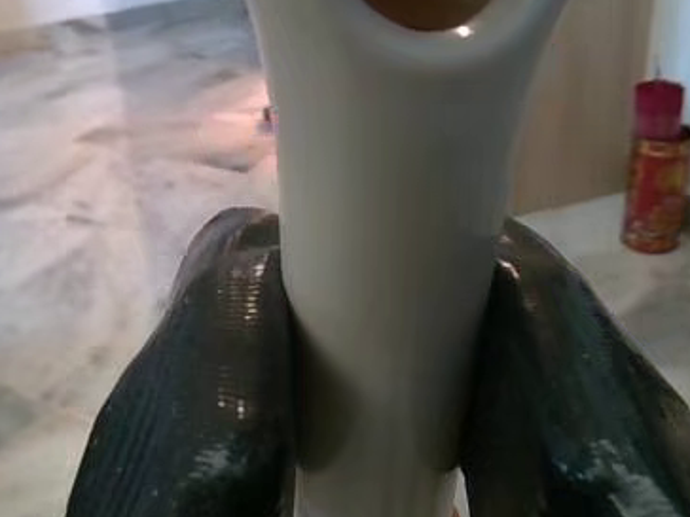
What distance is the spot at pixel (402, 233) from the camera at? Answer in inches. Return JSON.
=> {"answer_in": 2.5}
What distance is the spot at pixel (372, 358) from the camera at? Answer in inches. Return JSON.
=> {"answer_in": 2.9}
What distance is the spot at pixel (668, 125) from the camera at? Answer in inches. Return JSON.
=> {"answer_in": 49.4}
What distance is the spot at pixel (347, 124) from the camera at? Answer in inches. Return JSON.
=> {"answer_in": 2.4}
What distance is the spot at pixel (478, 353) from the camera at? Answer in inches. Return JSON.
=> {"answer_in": 3.1}
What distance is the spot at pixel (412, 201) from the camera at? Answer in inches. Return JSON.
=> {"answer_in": 2.5}
